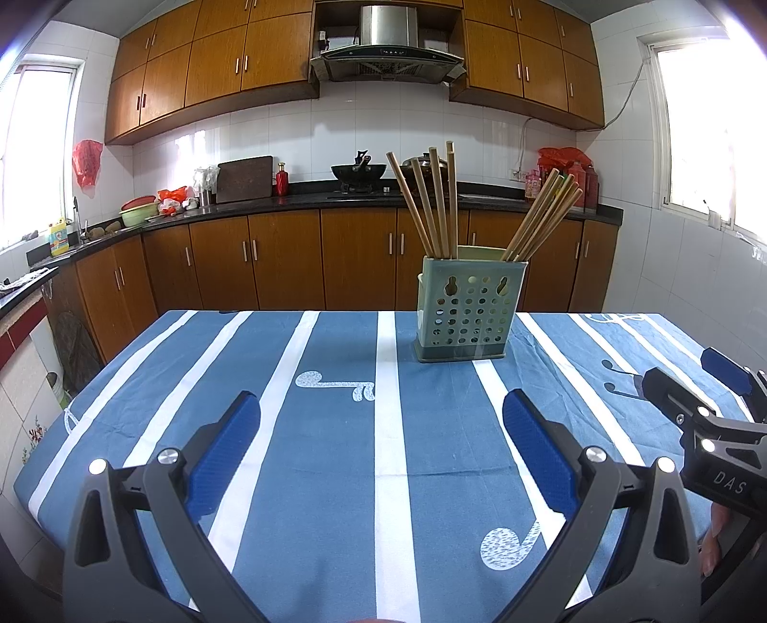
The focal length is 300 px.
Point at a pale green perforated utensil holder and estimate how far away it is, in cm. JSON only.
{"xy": [470, 295], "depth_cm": 35.2}
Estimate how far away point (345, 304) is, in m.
1.60
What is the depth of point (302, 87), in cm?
133.2
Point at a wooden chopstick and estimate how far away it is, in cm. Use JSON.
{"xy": [403, 184], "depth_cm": 28.5}
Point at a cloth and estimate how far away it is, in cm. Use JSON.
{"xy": [382, 494], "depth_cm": 21.3}
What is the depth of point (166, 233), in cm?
132.3
